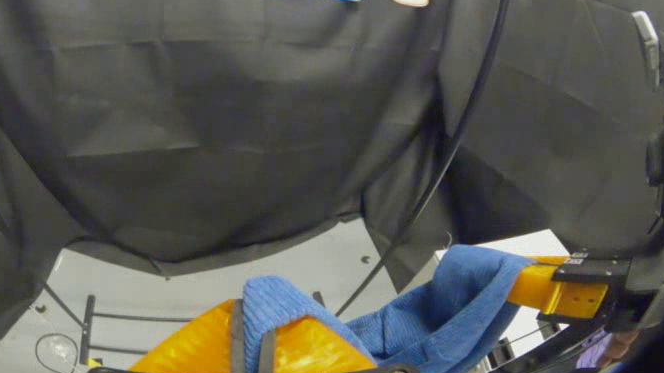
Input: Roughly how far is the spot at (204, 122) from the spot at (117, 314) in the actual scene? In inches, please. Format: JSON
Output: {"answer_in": 33.1}
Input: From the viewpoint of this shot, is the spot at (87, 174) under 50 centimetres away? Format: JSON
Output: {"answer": false}
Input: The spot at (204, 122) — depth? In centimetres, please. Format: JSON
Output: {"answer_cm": 89.7}
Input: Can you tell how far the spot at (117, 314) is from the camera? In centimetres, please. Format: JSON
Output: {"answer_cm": 86.2}
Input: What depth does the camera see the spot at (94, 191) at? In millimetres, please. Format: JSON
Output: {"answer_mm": 859}
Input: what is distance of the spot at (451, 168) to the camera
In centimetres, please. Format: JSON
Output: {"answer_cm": 128.9}
